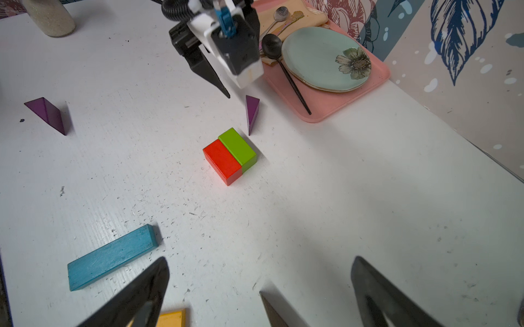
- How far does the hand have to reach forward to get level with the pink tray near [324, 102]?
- 0.321 metres
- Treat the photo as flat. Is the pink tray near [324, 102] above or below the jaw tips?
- above
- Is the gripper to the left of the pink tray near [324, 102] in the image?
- yes
